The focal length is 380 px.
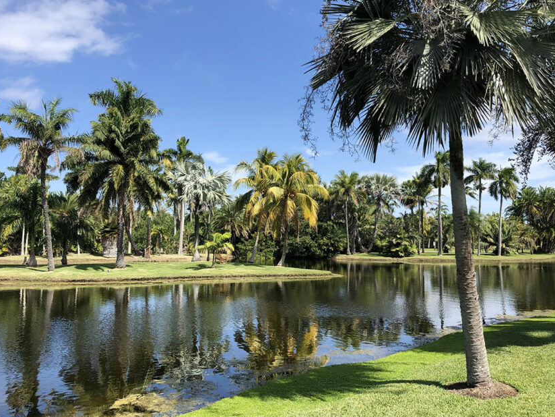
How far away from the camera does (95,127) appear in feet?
105

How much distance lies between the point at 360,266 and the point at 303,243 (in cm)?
1691

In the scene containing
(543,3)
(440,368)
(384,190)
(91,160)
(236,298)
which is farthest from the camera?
(384,190)

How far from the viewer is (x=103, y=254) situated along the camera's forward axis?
49692 mm

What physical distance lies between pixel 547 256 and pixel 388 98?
7752 cm

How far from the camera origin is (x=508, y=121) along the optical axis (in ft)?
21.8

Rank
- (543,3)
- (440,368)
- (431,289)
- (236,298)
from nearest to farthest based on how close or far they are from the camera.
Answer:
(543,3)
(440,368)
(236,298)
(431,289)

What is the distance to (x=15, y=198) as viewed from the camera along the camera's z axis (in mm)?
32413

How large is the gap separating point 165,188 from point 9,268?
1456 cm

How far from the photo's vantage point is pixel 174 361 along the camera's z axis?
11433 millimetres

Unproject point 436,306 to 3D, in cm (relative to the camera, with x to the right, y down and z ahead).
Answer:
(919, 563, 2193)

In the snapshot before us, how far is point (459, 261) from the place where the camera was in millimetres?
7863

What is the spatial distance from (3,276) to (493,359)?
103ft

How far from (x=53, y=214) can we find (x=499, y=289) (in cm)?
3805

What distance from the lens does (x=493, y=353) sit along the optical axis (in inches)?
393

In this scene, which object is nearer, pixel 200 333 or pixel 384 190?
pixel 200 333

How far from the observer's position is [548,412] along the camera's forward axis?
608 cm

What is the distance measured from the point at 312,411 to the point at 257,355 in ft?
18.7

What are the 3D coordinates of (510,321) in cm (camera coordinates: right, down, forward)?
(1004, 486, 1644)

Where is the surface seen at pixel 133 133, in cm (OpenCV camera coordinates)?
(-1290, -670, 3313)

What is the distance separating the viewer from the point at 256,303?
21.8 meters

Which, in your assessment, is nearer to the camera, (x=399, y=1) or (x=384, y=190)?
(x=399, y=1)

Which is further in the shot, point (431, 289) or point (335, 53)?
point (431, 289)
